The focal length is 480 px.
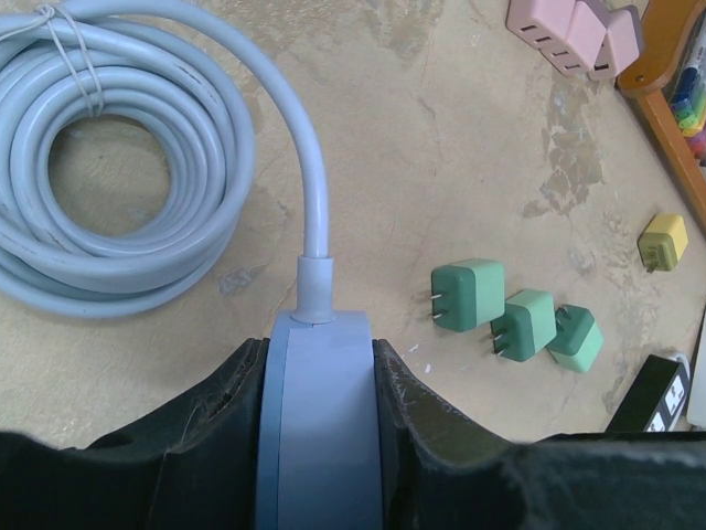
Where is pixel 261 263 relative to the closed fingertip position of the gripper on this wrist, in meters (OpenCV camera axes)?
(-0.039, -0.027, 0.103)

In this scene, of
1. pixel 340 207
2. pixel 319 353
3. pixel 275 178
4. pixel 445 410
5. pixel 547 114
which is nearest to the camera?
pixel 445 410

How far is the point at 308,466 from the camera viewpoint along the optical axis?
0.346 ft

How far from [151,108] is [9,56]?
4.6cm

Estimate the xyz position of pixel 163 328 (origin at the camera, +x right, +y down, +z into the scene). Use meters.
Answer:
(-0.091, 0.030, 0.226)

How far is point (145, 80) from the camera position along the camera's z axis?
0.174 meters

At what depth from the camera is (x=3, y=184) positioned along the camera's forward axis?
15.8 cm

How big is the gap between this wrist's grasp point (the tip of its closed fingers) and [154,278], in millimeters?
83

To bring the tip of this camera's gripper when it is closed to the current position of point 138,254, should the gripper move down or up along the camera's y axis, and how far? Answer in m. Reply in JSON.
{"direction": "up", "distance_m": 0.030}

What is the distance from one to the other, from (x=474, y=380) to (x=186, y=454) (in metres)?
0.322

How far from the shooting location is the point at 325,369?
120mm

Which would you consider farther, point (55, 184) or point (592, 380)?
point (592, 380)

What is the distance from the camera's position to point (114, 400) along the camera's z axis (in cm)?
21.7

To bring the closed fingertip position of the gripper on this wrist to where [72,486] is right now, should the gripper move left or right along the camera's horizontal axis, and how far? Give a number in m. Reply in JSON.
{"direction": "left", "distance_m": 0.017}

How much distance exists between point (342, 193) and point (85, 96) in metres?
0.140

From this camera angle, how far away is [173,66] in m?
0.176

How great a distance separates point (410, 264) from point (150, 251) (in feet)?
0.567

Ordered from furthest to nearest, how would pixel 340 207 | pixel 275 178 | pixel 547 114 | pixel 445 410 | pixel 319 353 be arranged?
pixel 547 114 → pixel 340 207 → pixel 275 178 → pixel 319 353 → pixel 445 410

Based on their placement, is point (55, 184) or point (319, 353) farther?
point (55, 184)

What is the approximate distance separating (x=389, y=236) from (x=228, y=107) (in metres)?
0.139

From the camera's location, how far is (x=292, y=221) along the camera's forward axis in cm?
25.8

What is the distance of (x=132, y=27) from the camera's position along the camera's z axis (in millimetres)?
167

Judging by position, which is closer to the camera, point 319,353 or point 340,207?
point 319,353

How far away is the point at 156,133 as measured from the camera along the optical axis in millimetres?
193

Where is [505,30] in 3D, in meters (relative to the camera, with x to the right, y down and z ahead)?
(0.107, -0.164, 0.334)

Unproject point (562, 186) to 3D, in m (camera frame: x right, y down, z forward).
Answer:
(0.173, -0.065, 0.393)

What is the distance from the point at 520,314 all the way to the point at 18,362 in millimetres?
301
